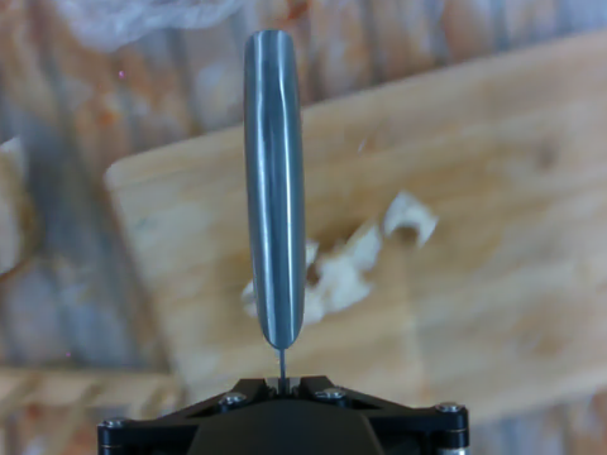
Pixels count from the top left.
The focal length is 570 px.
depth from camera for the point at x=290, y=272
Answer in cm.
15.9 centimeters or so.
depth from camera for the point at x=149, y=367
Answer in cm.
39.2 centimeters or so.
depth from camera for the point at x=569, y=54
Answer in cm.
35.5 centimeters or so.
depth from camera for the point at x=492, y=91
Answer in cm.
35.6 centimeters or so.
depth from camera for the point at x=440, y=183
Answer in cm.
36.4 centimeters or so.
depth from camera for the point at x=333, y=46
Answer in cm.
36.3 centimeters or so.
